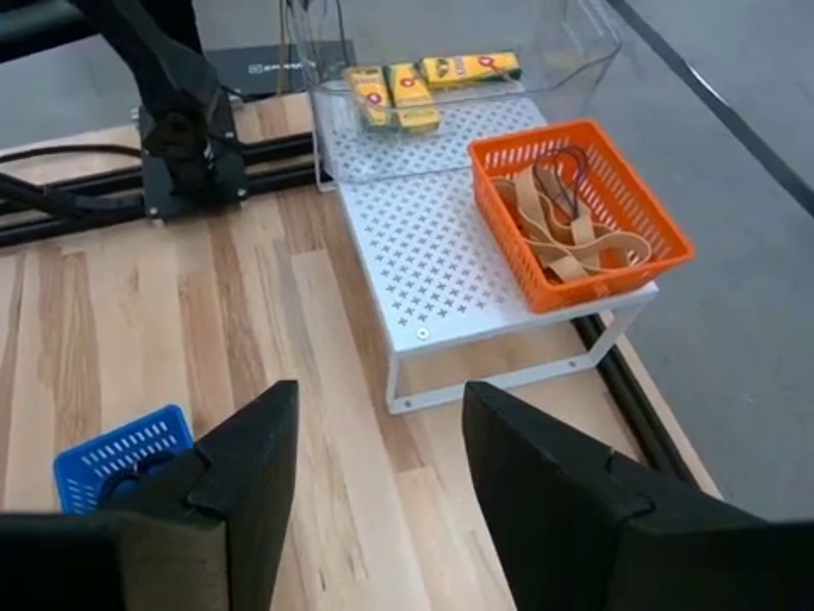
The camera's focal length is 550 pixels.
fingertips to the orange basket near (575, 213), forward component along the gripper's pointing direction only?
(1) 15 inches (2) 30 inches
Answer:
1
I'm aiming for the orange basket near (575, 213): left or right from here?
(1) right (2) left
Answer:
1
